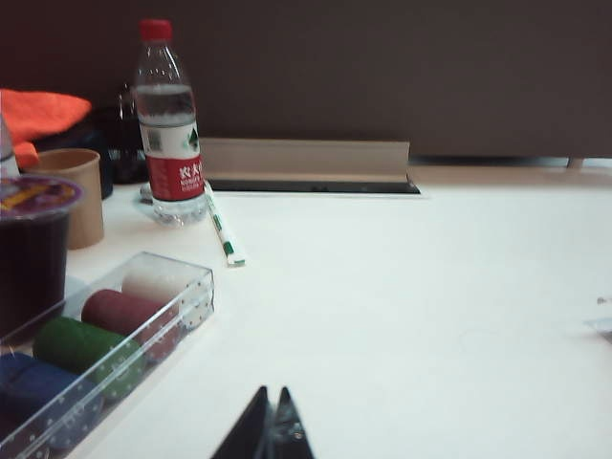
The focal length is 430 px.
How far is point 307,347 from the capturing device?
345 millimetres

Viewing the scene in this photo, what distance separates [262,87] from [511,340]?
1.656ft

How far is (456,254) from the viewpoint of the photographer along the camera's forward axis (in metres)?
0.486

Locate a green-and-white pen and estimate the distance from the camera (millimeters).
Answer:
(225, 229), 512 millimeters

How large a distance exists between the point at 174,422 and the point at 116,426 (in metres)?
0.036

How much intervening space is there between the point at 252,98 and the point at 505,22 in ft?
1.284

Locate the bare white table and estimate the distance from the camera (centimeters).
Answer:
[402,316], 38.4 centimeters

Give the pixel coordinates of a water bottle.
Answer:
(170, 124)

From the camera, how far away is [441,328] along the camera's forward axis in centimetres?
37.0

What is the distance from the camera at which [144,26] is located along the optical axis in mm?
444

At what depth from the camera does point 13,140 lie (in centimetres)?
48.3

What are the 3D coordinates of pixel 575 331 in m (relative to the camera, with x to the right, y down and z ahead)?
(0.223, 0.086, 0.373)

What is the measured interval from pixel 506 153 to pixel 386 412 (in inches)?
23.27

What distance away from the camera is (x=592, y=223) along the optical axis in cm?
57.1

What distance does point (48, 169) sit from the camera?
469mm

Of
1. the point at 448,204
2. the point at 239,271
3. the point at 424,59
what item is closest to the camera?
the point at 239,271

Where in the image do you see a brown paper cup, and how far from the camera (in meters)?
[89, 212], 0.466 meters

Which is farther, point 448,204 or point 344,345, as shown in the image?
point 448,204

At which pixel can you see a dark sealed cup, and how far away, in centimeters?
(33,248), 31.3 centimeters

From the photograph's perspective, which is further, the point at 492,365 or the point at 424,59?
the point at 424,59

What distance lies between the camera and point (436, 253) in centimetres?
48.7

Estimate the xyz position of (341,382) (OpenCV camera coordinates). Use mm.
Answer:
(20, 109, 313)
